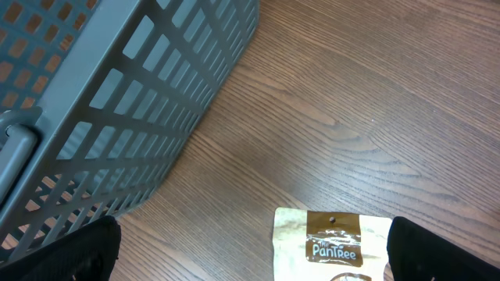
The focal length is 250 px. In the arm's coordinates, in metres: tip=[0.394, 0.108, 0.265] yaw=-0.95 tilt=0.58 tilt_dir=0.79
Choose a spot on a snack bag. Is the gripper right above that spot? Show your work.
Snack bag: pixel (330, 244)
Where the gripper would land: (271, 185)
Offset right in the picture: about 0.080 m
Offset up in the picture: about -0.077 m
Picture right, in the arm's axes = (cos(yaw), sin(yaw)) = (cos(-0.95), sin(-0.95)) = (0.582, -0.813)
Picture up, in the arm's axes = (-sin(yaw), cos(yaw)) = (0.813, 0.582)
Move = offset right * picture right + offset up * picture up = 0.080 * (0.582, -0.813) + (-0.077) * (0.813, 0.582) = (-0.016, -0.110) m
Goal = tip + move = (0.394, 0.108) + (-0.016, -0.110) = (0.378, -0.002) m
Distance to move = sqrt((-0.016)^2 + (-0.110)^2) = 0.111 m
Lined up (within 0.02 m)? 0.111 >= 0.02, so no
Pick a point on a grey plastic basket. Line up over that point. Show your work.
Grey plastic basket: pixel (133, 63)
Where the gripper would land: (271, 185)
Offset right in the picture: about -0.079 m
Offset up in the picture: about 0.089 m
Picture right, in the arm's axes = (cos(yaw), sin(yaw)) = (cos(-0.95), sin(-0.95)) = (0.582, -0.813)
Picture up, in the arm's axes = (-sin(yaw), cos(yaw)) = (0.813, 0.582)
Move = offset right * picture right + offset up * picture up = -0.079 * (0.582, -0.813) + 0.089 * (0.813, 0.582) = (0.026, 0.116) m
Goal = tip + move = (0.394, 0.108) + (0.026, 0.116) = (0.420, 0.224) m
Distance to move = sqrt(0.026^2 + 0.116^2) = 0.119 m
Lined up to begin with (within 0.02 m)? 0.119 >= 0.02, so no
